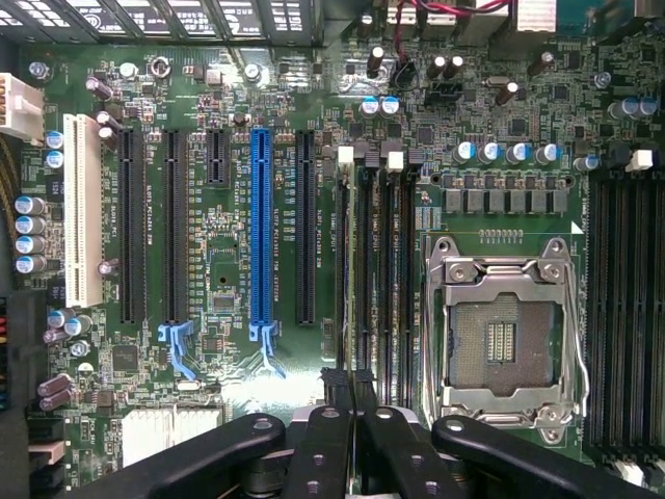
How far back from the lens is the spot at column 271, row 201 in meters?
About 0.196 m

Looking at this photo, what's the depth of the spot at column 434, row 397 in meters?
About 0.200 m

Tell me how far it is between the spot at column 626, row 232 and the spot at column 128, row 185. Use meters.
About 0.243 m

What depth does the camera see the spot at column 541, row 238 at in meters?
About 0.202 m

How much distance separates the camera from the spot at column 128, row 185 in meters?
About 0.191 m

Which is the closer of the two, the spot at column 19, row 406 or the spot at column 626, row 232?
The spot at column 19, row 406

